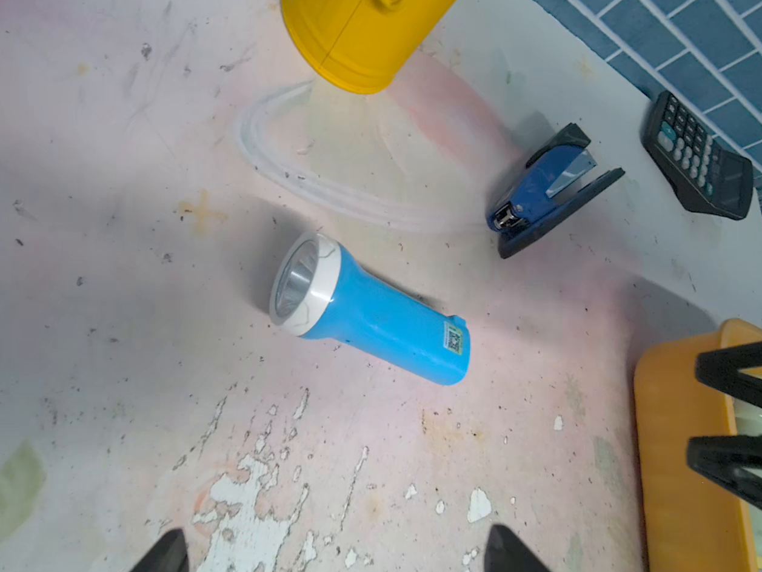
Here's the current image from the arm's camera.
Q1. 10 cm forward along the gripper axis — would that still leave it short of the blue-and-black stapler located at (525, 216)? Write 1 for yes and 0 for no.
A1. 1

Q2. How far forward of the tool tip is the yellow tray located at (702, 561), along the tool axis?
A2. 11.1 cm

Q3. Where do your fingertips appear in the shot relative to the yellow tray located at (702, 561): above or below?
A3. above

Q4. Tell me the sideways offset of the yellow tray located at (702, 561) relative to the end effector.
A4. right by 25.4 cm

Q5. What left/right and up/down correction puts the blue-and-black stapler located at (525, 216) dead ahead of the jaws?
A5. right by 13.7 cm; up by 0.5 cm

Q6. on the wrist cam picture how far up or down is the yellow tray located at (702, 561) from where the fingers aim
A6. down by 18.8 cm

